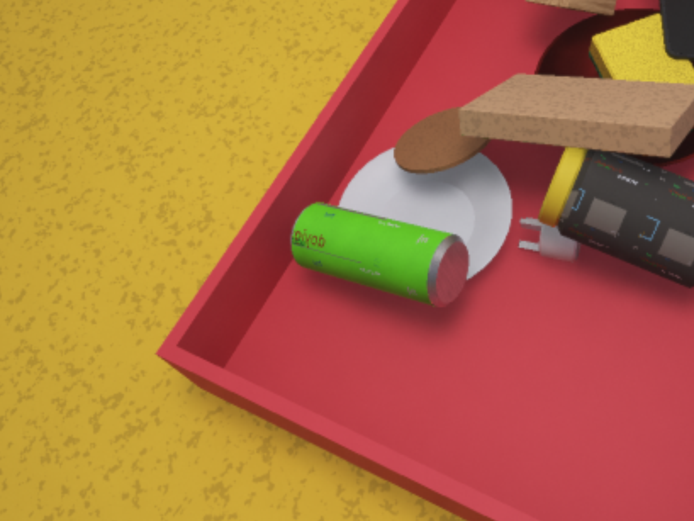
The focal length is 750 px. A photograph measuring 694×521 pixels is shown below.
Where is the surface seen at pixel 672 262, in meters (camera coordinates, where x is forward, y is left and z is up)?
(0.496, -0.224, -0.002)

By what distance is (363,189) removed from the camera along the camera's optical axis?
0.655 meters

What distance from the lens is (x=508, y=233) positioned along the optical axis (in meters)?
0.615

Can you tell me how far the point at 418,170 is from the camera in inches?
24.08

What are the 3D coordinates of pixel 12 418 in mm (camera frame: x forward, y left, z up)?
(663, 260, -122)

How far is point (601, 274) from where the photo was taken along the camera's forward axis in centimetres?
57.7

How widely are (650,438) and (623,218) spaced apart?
0.154 metres

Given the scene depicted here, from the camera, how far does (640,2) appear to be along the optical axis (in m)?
0.692

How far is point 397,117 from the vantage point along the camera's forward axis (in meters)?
0.702

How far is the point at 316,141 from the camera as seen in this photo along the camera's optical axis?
624mm

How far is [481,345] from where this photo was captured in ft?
1.897

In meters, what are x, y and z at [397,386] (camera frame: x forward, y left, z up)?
(0.582, -0.041, -0.094)

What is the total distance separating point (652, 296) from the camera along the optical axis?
1.829 feet
